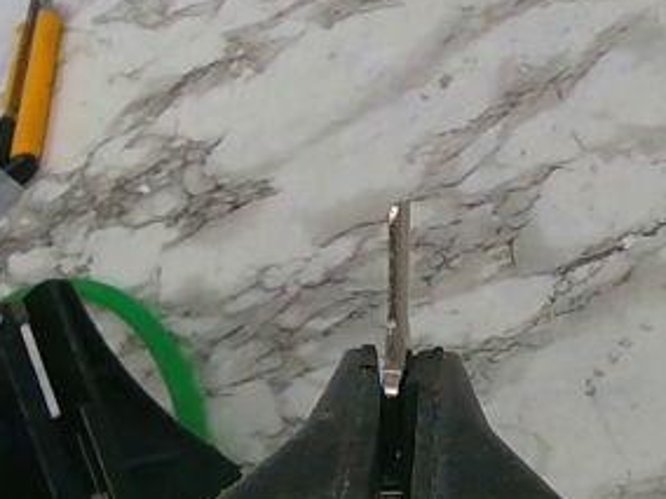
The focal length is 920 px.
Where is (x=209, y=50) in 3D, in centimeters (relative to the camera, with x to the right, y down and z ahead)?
(-7.1, -11.7, 55.5)

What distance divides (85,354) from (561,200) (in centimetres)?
20.8

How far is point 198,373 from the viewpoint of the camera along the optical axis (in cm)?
46.5

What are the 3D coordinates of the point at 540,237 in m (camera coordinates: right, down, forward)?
(0.092, -0.005, 0.400)

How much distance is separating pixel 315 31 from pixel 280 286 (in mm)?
153

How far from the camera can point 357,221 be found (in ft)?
1.49

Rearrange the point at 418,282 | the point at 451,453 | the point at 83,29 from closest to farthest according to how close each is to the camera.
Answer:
the point at 451,453
the point at 418,282
the point at 83,29

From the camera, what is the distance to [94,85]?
1.956 ft

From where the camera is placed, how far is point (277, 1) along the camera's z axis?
0.54 meters

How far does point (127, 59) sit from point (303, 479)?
53.0 cm

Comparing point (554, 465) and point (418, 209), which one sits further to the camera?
point (418, 209)

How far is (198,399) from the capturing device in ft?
1.49

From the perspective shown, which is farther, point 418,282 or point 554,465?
point 418,282

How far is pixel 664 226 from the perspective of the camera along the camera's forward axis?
372 mm

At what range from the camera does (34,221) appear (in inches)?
22.52

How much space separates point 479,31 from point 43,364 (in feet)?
0.85

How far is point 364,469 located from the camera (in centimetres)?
9.5

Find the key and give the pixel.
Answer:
(397, 272)
